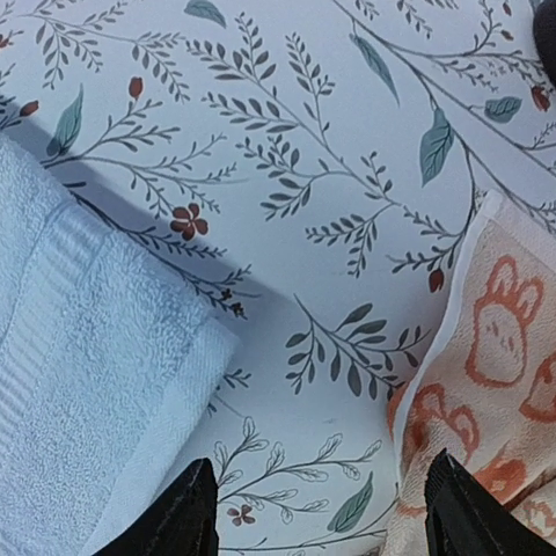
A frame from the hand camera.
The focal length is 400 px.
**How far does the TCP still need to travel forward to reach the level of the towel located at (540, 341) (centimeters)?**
8.5 centimeters.

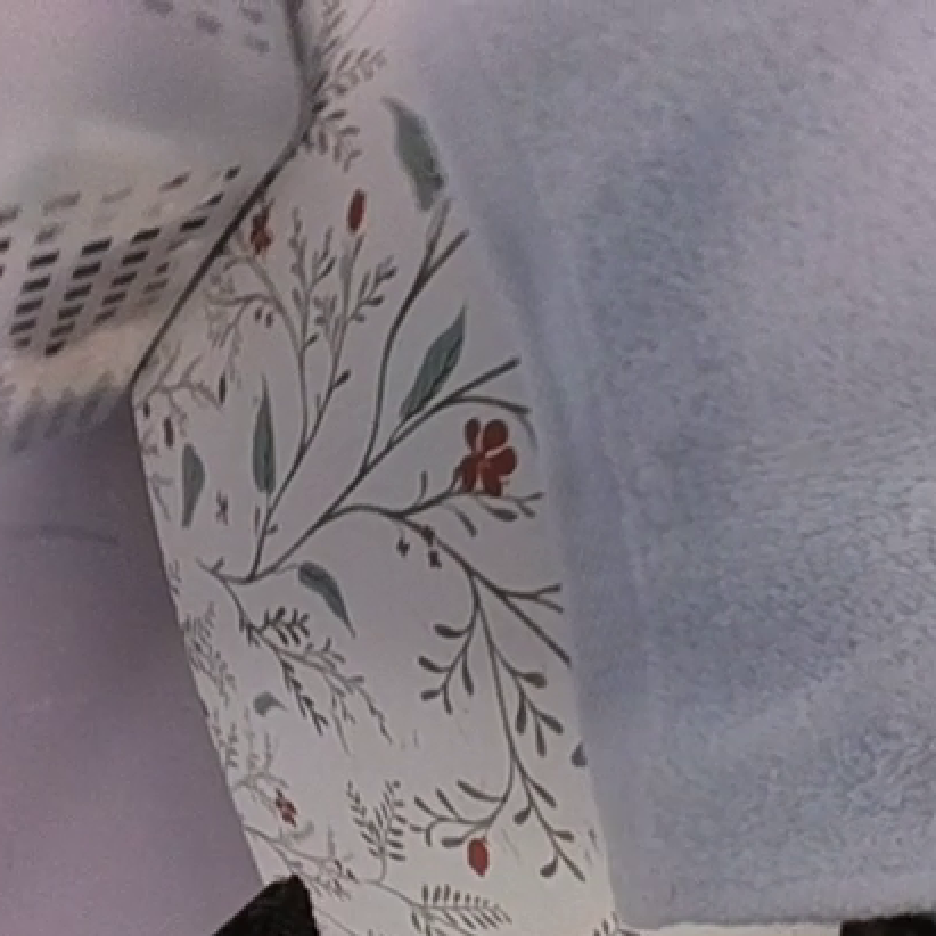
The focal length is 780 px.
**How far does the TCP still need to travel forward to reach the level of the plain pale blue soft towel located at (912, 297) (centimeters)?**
2.5 centimeters.

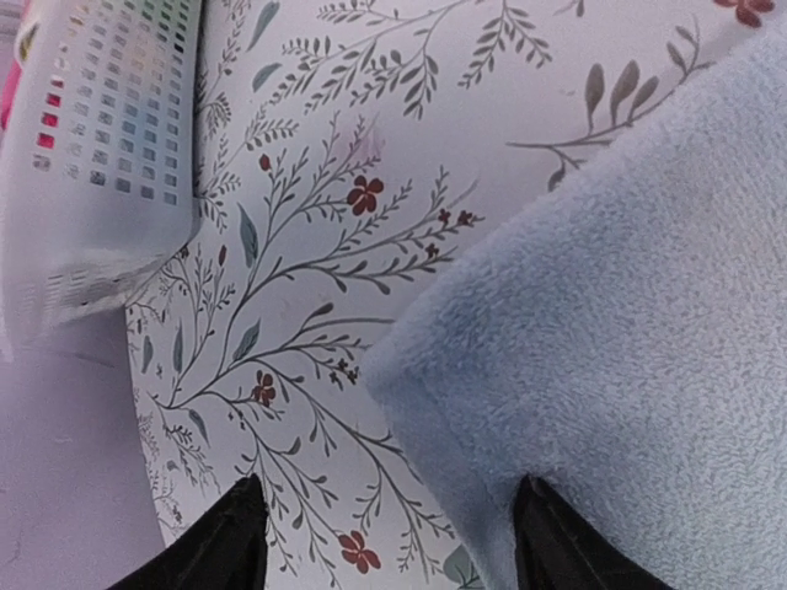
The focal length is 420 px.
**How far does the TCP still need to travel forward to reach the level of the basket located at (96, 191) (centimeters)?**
8.6 centimeters.

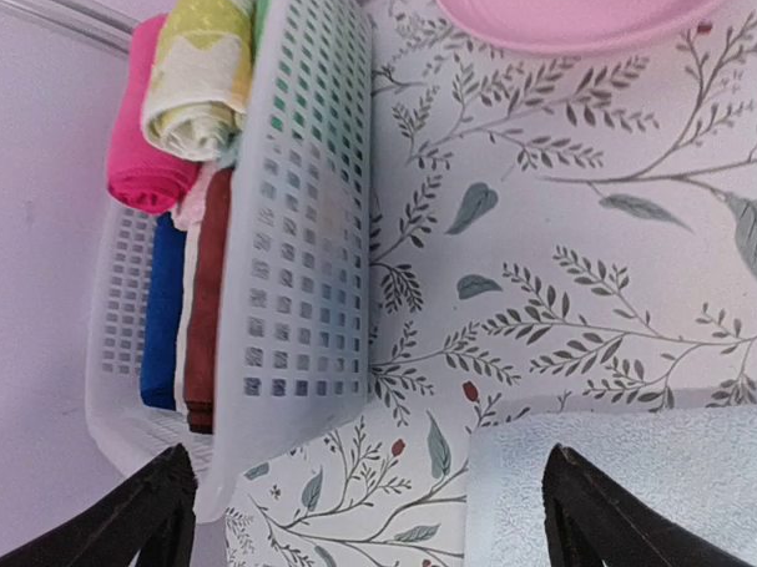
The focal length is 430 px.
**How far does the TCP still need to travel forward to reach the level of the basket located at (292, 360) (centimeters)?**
6.6 centimeters.

